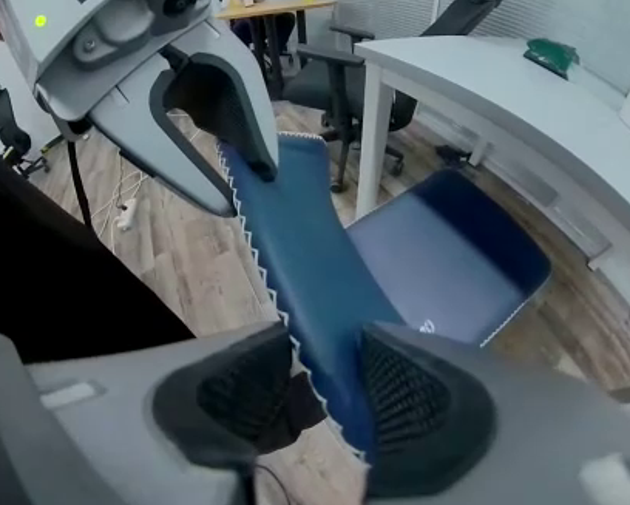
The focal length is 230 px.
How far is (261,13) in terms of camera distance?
3.170ft

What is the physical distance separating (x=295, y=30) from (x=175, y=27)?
3.033 m

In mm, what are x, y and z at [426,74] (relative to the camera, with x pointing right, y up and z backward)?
(190, 294, -294)

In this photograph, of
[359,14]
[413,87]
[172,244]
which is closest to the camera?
[413,87]

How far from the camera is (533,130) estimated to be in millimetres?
206

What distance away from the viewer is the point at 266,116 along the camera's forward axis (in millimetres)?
137

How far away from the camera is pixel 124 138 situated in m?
0.085

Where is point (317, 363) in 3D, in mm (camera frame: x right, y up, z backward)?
(1, -48, -98)

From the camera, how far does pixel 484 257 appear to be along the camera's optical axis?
1.568ft

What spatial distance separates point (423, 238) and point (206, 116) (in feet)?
1.706

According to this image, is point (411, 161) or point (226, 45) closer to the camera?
point (226, 45)

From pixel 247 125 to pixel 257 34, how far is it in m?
2.224

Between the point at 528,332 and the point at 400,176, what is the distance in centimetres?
98.7

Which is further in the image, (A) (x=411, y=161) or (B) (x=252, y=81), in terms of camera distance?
(A) (x=411, y=161)

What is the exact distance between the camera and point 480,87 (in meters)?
0.256

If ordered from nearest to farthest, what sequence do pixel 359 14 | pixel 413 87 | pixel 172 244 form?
pixel 413 87 < pixel 172 244 < pixel 359 14

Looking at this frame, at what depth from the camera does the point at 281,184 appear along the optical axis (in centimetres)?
16.7

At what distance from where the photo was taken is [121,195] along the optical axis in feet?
4.174

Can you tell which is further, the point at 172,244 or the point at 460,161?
the point at 460,161

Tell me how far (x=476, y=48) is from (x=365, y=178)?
508 millimetres

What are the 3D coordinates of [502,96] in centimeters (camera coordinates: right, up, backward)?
(29.1, 22.9, -24.2)

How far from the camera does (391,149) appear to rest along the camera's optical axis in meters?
1.152

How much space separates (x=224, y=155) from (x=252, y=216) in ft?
0.177
